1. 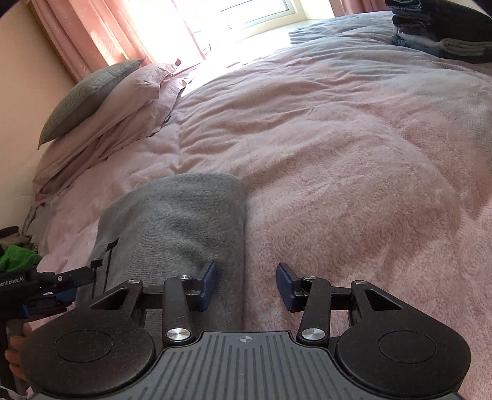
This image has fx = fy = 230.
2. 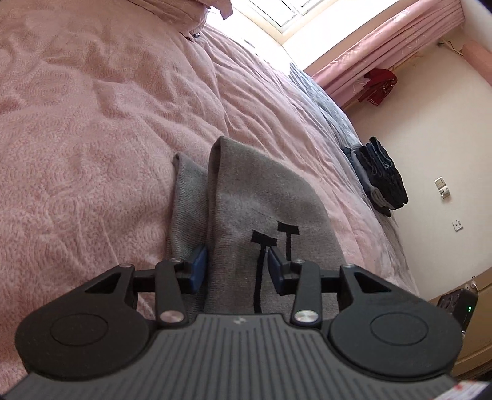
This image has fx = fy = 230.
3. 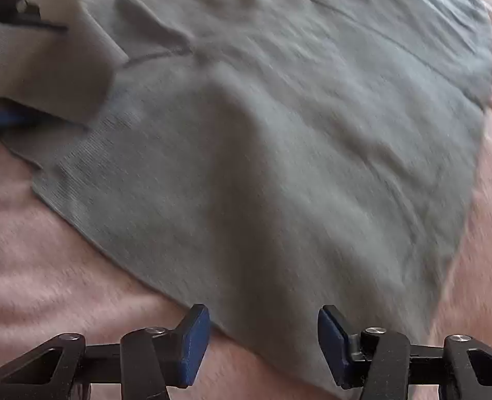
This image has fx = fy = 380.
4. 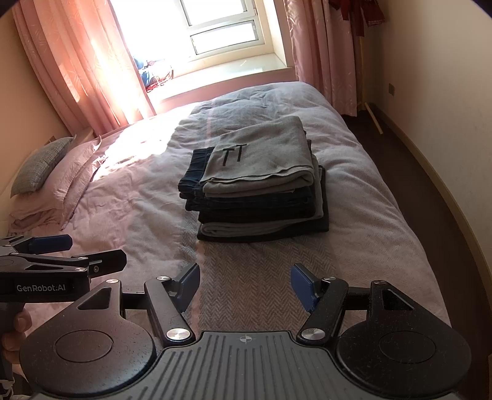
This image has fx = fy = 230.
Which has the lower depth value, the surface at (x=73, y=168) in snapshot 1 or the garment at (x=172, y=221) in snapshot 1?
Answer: The garment at (x=172, y=221) in snapshot 1.
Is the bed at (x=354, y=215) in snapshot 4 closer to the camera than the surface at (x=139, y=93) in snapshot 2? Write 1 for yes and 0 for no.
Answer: 0
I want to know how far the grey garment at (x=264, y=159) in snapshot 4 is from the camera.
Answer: 48cm.
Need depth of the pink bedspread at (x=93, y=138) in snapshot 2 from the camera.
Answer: 14cm.
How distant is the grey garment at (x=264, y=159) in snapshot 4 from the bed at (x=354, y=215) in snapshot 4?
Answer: 25cm.
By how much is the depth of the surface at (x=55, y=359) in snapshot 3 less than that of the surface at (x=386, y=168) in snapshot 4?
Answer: 119cm.
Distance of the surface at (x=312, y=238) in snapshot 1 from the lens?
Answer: 16cm.
